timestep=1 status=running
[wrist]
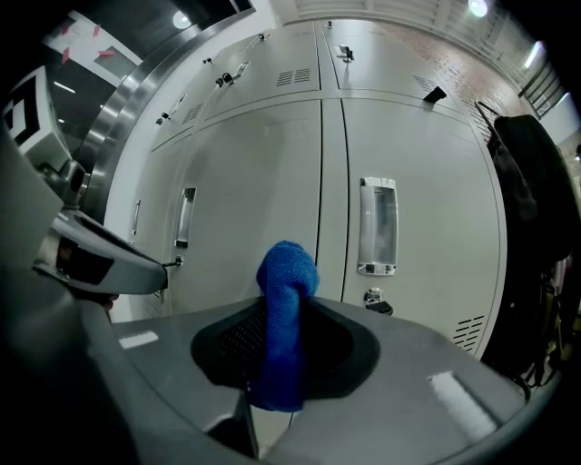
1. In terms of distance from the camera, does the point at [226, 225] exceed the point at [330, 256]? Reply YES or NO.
YES
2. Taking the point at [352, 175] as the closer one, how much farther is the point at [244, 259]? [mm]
23 mm
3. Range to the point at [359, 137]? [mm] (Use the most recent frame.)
144 mm
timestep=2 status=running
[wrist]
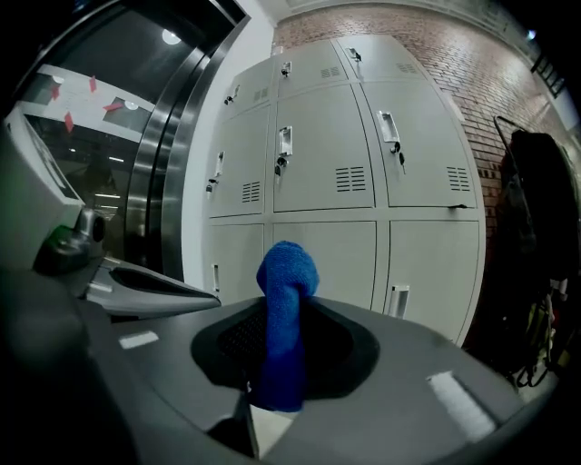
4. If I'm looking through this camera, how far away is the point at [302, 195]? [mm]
351 mm
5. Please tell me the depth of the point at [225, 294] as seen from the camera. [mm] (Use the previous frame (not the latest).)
168 mm
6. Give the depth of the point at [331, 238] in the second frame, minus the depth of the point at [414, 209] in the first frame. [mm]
197 mm
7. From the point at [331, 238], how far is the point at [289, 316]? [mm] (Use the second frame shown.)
262 mm
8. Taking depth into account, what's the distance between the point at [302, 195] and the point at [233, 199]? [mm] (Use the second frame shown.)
245 mm
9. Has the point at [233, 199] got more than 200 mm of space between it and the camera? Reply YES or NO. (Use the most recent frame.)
YES
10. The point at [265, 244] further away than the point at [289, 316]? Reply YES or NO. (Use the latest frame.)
YES
